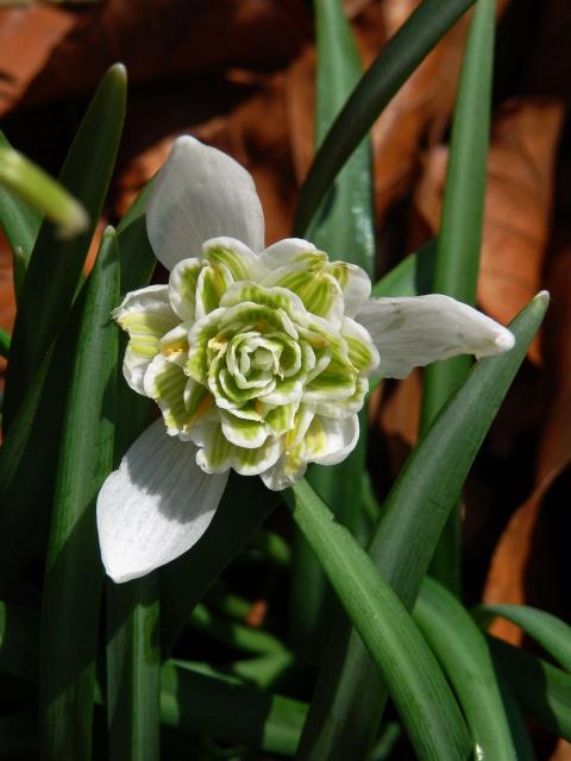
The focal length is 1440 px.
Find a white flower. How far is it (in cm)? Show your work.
Pixel: (248, 358)
Opposite edges: (108, 572), (319, 251)
Apparent size = sqrt((319 - 108)**2 + (572 - 251)**2) = 384 px
Actual size ~ 4.0 cm
Distance = focal length * actual size / apparent size = 1440 * 4.0 / 384 = 15.0 cm
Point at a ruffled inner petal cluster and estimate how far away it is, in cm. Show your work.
Pixel: (255, 357)
Opposite edges: (136, 293), (357, 412)
Apparent size = sqrt((357 - 136)**2 + (412 - 293)**2) = 251 px
Actual size ~ 2.6 cm
Distance = focal length * actual size / apparent size = 1440 * 2.6 / 251 = 14.9 cm
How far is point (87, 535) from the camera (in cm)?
15.8
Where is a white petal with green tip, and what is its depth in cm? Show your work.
Pixel: (154, 505)
Opposite edges: (115, 580), (186, 441)
Apparent size = sqrt((186 - 115)**2 + (580 - 441)**2) = 156 px
Actual size ~ 1.6 cm
Distance = focal length * actual size / apparent size = 1440 * 1.6 / 156 = 14.8 cm
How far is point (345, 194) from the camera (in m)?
0.195
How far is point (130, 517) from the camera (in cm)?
15.0
